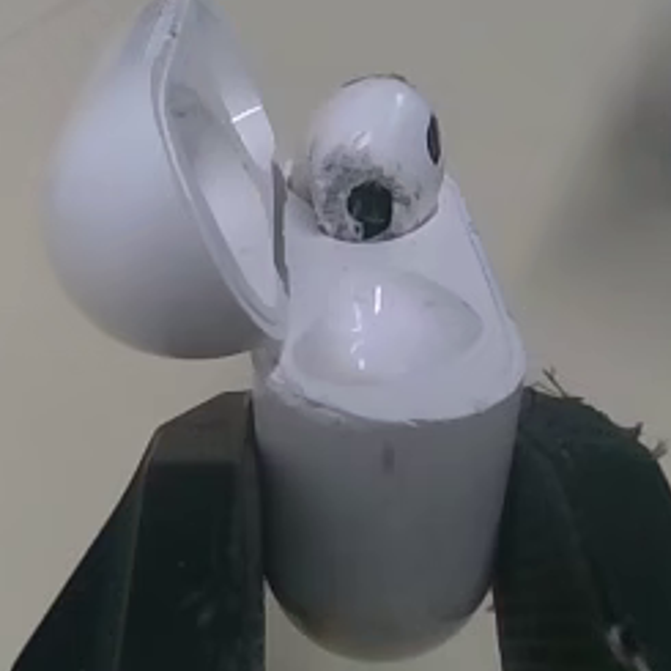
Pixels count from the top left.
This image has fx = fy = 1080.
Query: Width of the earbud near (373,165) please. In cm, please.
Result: 1.1 centimeters
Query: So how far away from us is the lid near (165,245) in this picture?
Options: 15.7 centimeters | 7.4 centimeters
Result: 7.4 centimeters
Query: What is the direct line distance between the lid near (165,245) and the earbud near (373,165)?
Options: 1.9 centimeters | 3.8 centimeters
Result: 1.9 centimeters
